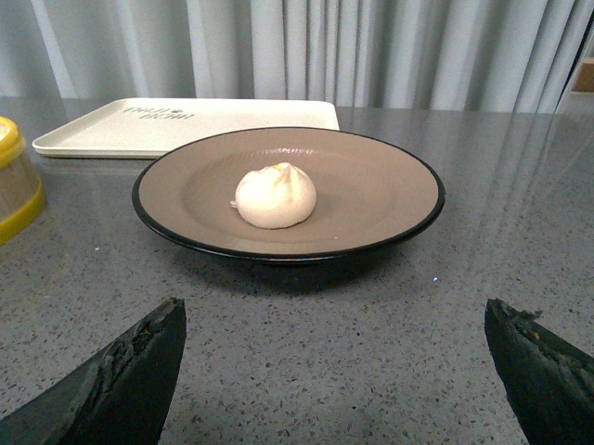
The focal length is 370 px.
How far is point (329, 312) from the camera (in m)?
0.225
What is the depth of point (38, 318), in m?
0.220
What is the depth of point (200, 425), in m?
0.164
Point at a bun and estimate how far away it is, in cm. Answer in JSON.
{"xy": [276, 195], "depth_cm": 24.7}
